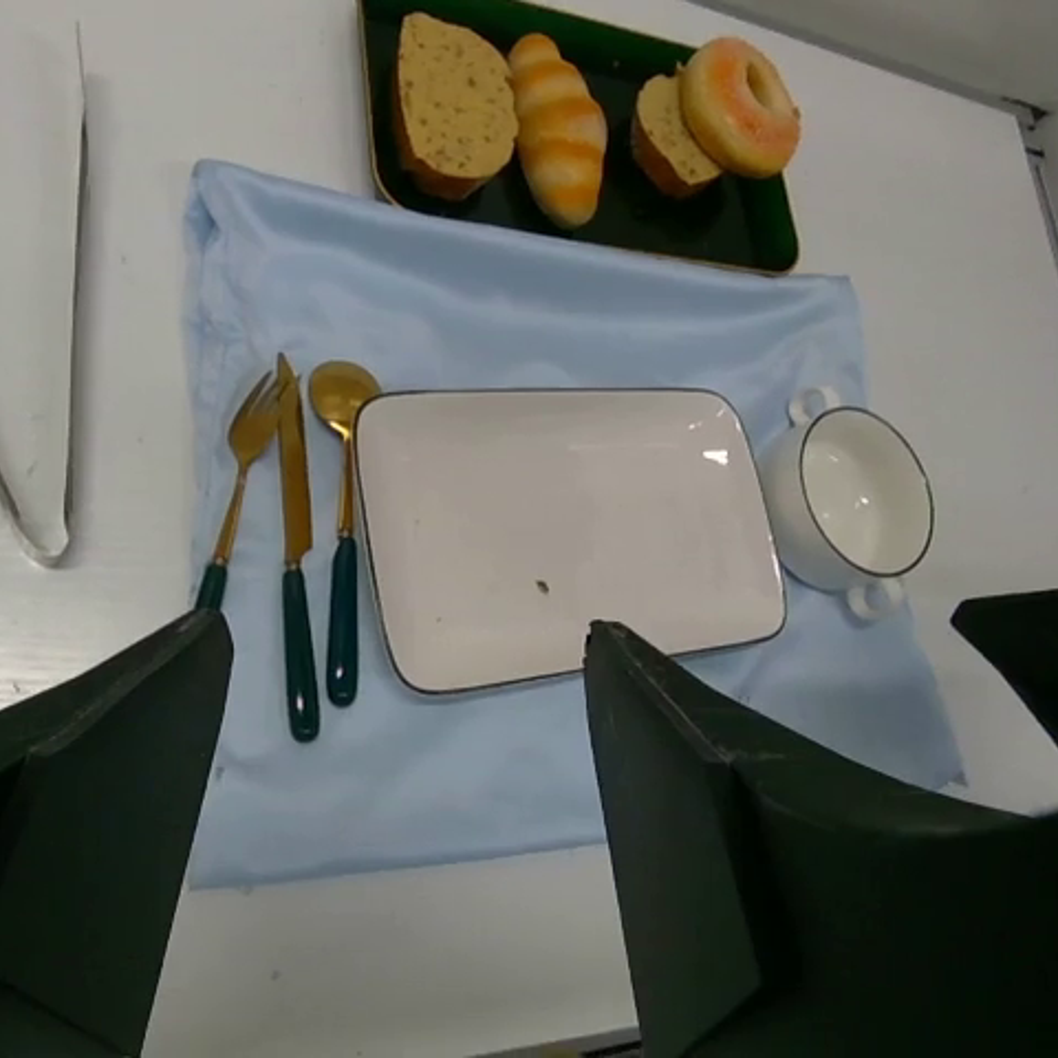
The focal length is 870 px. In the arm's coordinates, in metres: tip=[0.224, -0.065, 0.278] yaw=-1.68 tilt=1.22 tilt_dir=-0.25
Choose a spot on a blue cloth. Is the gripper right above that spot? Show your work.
Blue cloth: pixel (503, 309)
Going straight down, the gripper lands at: (195, 742)
Gap right in the picture ≈ 0.149 m
Gap up in the picture ≈ 0.252 m
Picture right, in the arm's axes = (cos(yaw), sin(yaw)) = (cos(-1.68), sin(-1.68)) = (-0.109, -0.994)
Picture up, in the arm's axes = (-sin(yaw), cos(yaw)) = (0.994, -0.109)
Move = gap right · picture right + gap up · picture up = 0.149 · (-0.109, -0.994) + 0.252 · (0.994, -0.109) = (0.234, -0.176) m
New position = tip + move = (0.224, -0.065) + (0.234, -0.176) = (0.458, -0.241) m
Length of the move = √(0.234² + (-0.176)²) = 0.293 m
Lined up (within 0.02 m)? 0.293 ≥ 0.02, so no
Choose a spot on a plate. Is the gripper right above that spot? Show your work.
Plate: pixel (563, 530)
Going straight down, the gripper lands at: (195, 742)
Gap right in the picture ≈ 0.184 m
Gap up in the picture ≈ 0.121 m
Picture right, in the arm's axes = (cos(yaw), sin(yaw)) = (cos(-1.68), sin(-1.68)) = (-0.109, -0.994)
Picture up, in the arm's axes = (-sin(yaw), cos(yaw)) = (0.994, -0.109)
Move = gap right · picture right + gap up · picture up = 0.184 · (-0.109, -0.994) + 0.121 · (0.994, -0.109) = (0.100, -0.196) m
New position = tip + move = (0.224, -0.065) + (0.100, -0.196) = (0.324, -0.261) m
Length of the move = √(0.100² + (-0.196)²) = 0.220 m
Lined up (within 0.02 m)? 0.220 ≥ 0.02, so no
